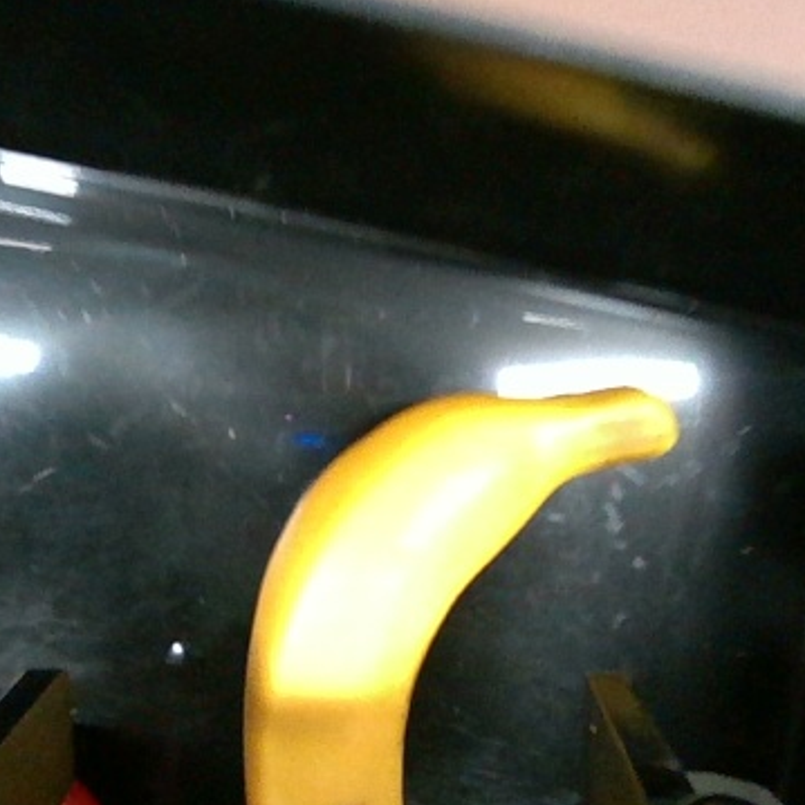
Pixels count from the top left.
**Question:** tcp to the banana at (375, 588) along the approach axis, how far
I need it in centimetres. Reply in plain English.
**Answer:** Projected onto the approach axis, the distance from the fingertips to the banana at (375, 588) comes to 0.6cm.

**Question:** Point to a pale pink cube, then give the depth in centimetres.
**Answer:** I can't answer that: there isn't a pale pink cube in the photo.

